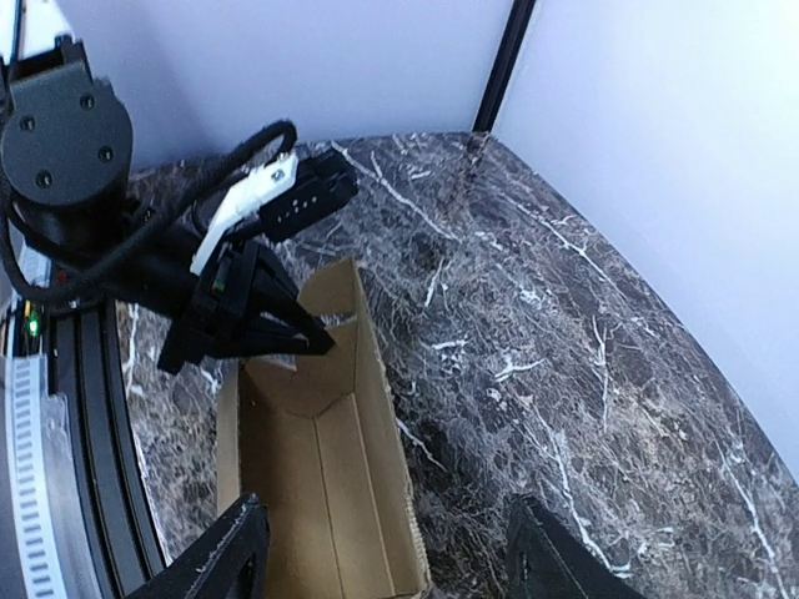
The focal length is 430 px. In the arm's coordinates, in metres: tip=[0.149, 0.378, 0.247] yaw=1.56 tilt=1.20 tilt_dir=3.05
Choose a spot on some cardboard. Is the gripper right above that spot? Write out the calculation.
Cardboard: pixel (306, 436)
Going straight down, the gripper lands at: (326, 583)
Offset right in the image ≈ -0.023 m
Offset up in the image ≈ 0.119 m
Image right, in the arm's axes = (cos(yaw), sin(yaw)) = (cos(1.56), sin(1.56)) = (0.011, 1.000)
Image up, in the arm's axes = (-sin(yaw), cos(yaw)) = (-1.000, 0.011)
Move = offset right * image right + offset up * image up = -0.023 * (0.011, 1.000) + 0.119 * (-1.000, 0.011) = (-0.119, -0.022) m
Goal = tip + move = (0.149, 0.378) + (-0.119, -0.022) = (0.030, 0.356) m
Distance to move = sqrt((-0.119)^2 + (-0.022)^2) = 0.121 m
Lined up (within 0.02 m)? 0.121 >= 0.02, so no
